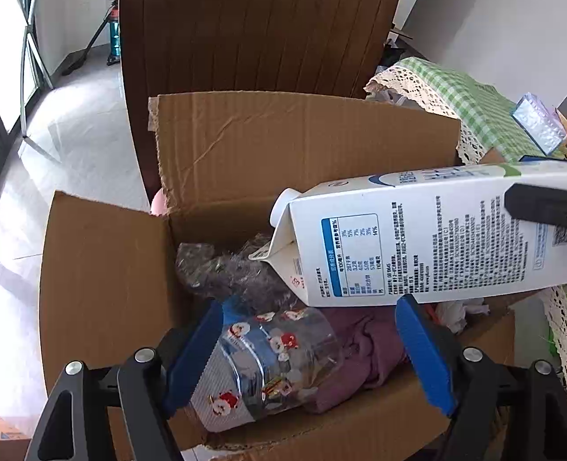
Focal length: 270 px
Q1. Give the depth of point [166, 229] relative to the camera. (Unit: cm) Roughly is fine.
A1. From where the picture was taken, point [166, 229] is about 18 centimeters away.

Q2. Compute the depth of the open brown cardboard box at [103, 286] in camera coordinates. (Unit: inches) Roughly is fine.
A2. In this image, the depth of the open brown cardboard box at [103, 286] is roughly 5 inches.

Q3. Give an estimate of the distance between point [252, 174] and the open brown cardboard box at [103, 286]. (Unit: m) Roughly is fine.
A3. Straight-line distance, point [252, 174] to the open brown cardboard box at [103, 286]: 0.12 meters.

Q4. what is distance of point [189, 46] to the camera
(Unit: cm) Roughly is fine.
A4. The camera sees point [189, 46] at a depth of 27 centimeters.

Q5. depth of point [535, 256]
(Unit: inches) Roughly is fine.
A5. The range from the camera to point [535, 256] is 4 inches.

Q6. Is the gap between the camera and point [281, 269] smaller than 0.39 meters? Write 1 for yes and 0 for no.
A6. 1

